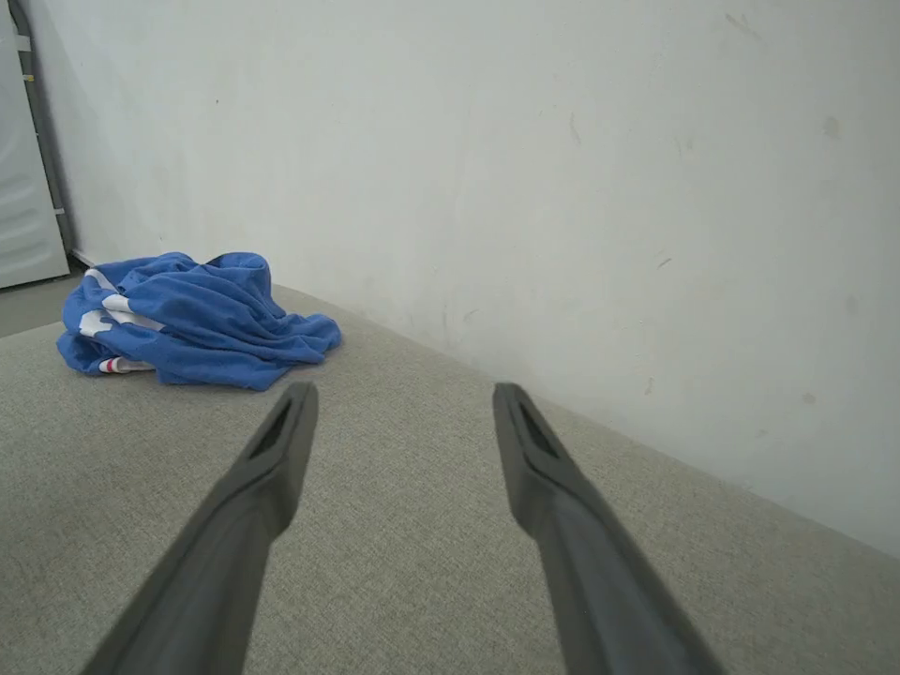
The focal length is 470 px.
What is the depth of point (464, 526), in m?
0.267
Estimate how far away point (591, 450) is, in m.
0.358
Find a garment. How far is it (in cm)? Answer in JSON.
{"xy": [170, 315], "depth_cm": 35.6}
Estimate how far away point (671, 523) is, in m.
0.291
